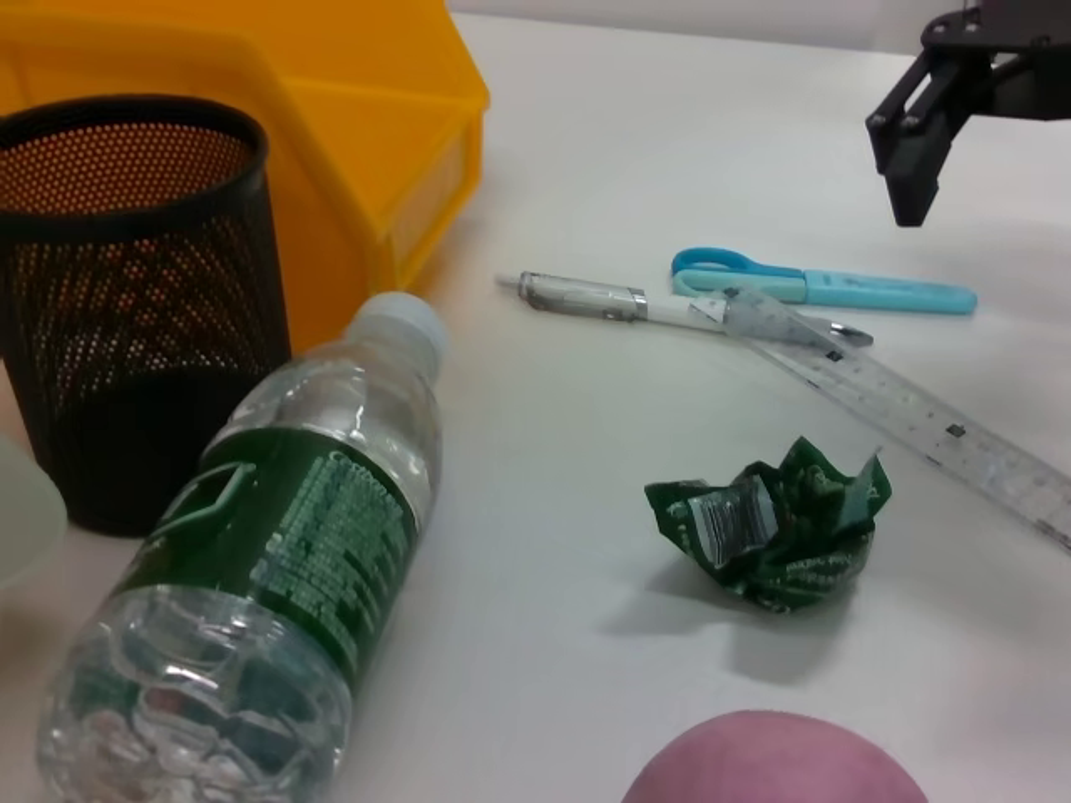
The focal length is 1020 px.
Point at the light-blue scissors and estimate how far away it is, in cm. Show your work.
Location: (837, 286)
Endpoints: (671, 269), (976, 295)
Size in pixels = √((976 - 671)² + (295 - 269)²) = 306 px
True size ≈ 12.3 cm
Depth = focal length × true size / size in pixels = 1020 × 12.3 / 306 = 41.0 cm
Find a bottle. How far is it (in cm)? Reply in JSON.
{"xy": [283, 552], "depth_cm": 21.7}
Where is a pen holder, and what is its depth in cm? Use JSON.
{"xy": [134, 301], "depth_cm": 25.9}
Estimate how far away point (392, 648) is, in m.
0.270
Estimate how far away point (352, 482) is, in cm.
24.2
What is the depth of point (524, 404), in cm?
36.1
